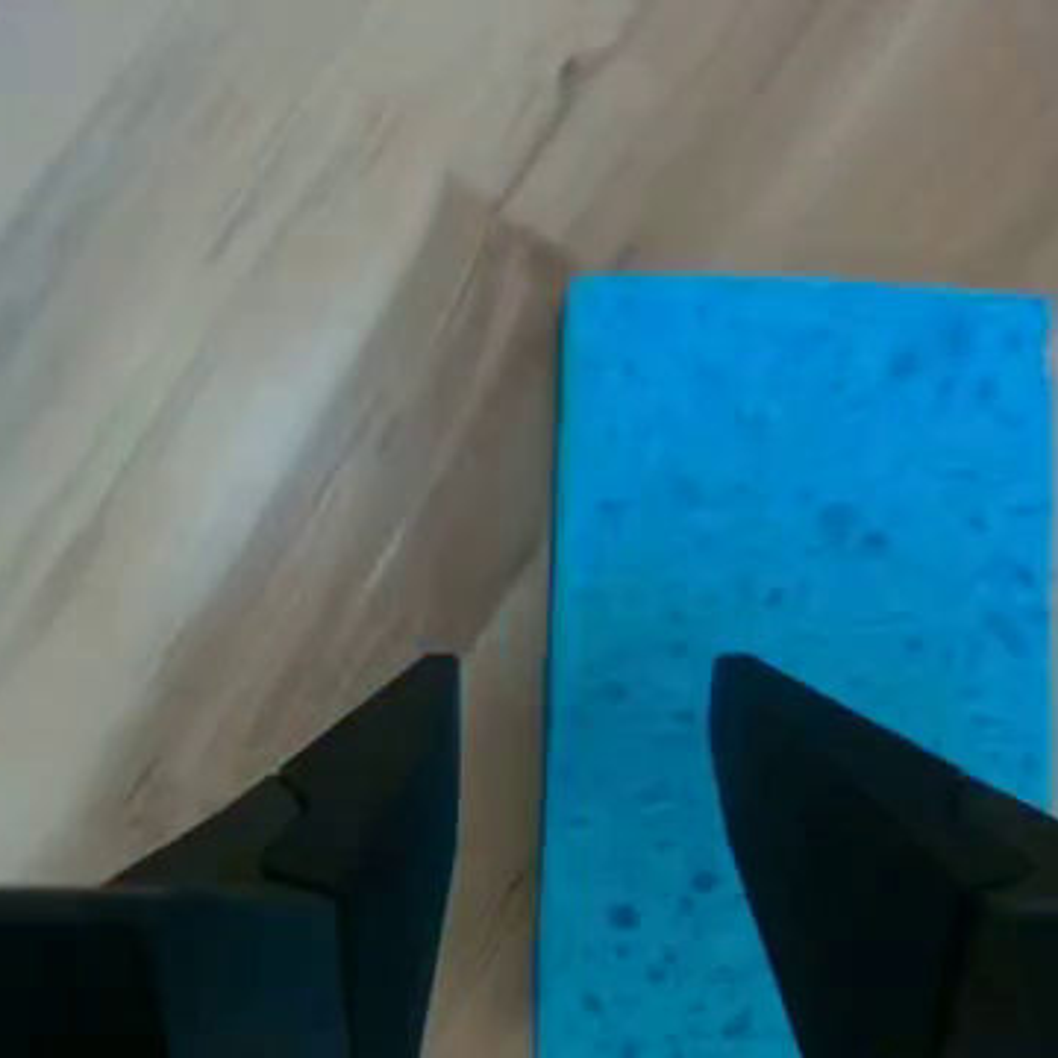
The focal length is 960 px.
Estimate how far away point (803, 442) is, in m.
0.118
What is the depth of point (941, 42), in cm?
14.3
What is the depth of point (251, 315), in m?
0.136
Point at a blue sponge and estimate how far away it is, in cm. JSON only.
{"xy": [809, 589], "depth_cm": 11.7}
